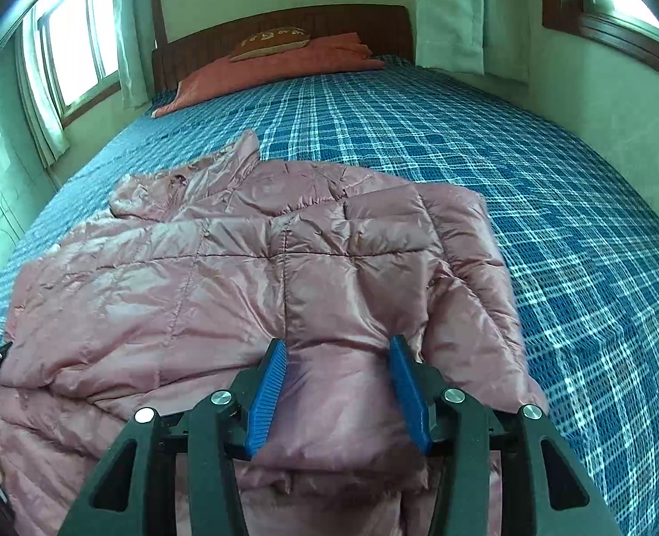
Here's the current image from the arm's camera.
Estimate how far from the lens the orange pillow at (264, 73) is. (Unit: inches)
35.2 inches
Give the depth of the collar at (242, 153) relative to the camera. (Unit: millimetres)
262 millimetres
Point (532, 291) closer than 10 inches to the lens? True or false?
True
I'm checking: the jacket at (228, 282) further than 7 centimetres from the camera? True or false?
True
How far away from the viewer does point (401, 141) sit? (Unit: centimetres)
31.0 centimetres
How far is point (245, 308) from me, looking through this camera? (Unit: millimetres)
130 millimetres
